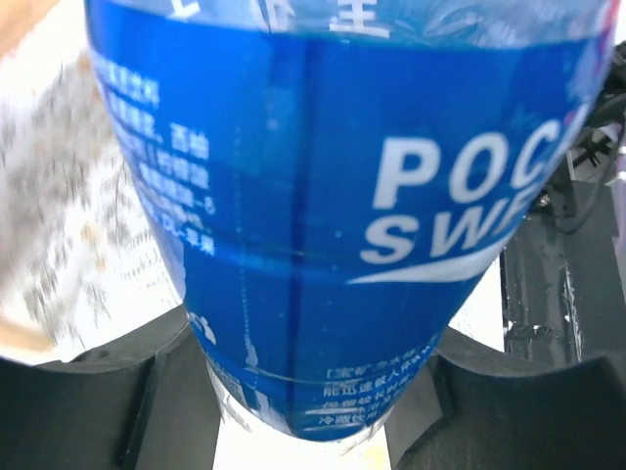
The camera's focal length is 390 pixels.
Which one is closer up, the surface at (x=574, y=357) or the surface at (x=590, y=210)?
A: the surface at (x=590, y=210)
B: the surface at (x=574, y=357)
B
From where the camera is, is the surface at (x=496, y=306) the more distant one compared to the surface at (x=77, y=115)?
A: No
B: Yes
A
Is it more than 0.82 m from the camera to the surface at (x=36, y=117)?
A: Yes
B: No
B
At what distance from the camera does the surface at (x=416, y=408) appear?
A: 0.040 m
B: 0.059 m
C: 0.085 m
C
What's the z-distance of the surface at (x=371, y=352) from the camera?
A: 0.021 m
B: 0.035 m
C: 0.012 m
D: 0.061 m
D
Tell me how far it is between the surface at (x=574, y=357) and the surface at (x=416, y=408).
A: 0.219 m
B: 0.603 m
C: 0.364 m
C
